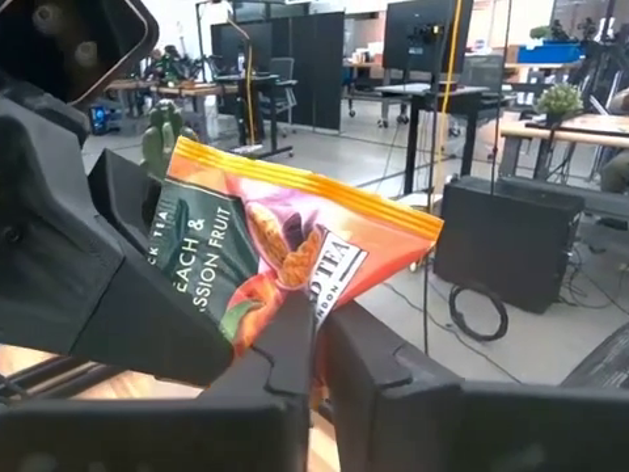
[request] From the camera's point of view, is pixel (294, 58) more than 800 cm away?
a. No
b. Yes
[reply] a
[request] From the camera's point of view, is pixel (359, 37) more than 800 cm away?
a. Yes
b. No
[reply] b
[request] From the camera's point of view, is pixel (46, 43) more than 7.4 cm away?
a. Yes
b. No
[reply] a
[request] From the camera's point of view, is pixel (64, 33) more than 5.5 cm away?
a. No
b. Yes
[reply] b
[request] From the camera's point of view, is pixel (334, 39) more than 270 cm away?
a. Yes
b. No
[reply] a
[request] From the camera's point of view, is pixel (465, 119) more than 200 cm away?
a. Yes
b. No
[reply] a
